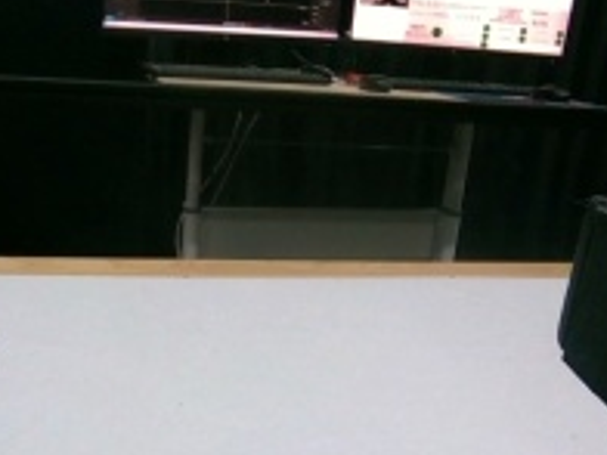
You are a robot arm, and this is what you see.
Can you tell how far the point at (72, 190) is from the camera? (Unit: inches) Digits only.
78.5
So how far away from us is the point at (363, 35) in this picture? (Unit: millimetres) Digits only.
1843
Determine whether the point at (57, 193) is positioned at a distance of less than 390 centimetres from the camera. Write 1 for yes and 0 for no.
1
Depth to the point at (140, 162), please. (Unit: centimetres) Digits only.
201.2
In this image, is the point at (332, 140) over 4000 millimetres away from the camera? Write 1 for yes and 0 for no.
0
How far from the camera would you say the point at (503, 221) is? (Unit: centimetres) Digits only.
249.2
